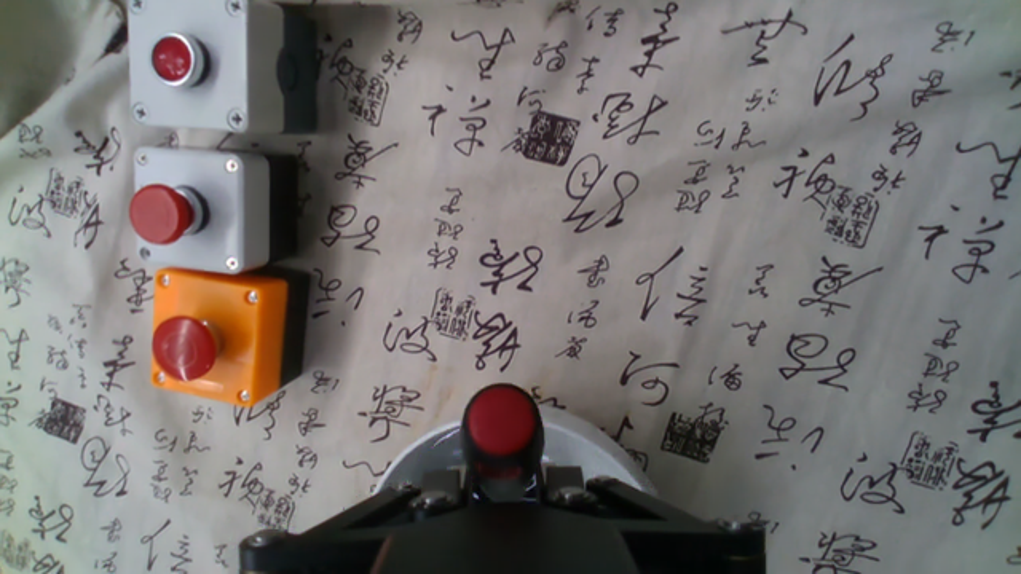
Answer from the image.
The orange box width in mm?
approximately 92mm
From this vantage point, how far off is the orange box in mm?
approximately 445mm
